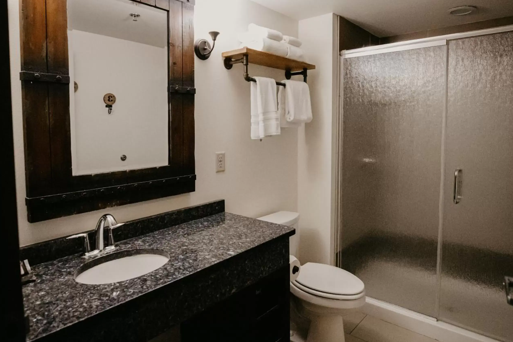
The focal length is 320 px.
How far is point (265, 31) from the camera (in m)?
2.061
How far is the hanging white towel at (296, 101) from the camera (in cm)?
232.6
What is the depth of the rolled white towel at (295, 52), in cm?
225.8
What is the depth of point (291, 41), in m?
2.264
